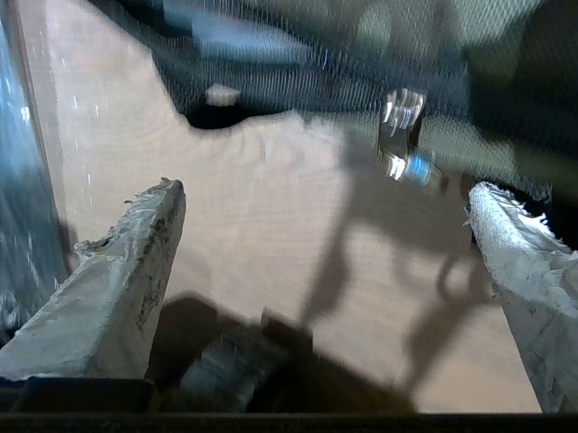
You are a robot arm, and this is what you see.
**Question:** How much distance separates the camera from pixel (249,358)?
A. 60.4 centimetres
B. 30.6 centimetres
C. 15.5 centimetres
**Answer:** B

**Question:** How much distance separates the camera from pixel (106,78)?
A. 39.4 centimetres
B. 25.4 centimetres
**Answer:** A

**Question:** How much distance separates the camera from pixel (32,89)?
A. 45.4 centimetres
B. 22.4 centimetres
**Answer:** A

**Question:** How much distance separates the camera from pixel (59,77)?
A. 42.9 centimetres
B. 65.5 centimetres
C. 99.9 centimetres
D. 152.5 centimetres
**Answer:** A

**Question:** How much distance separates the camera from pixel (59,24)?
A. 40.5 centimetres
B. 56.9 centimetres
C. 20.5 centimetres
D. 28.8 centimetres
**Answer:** A

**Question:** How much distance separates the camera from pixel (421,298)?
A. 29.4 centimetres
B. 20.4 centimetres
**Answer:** A

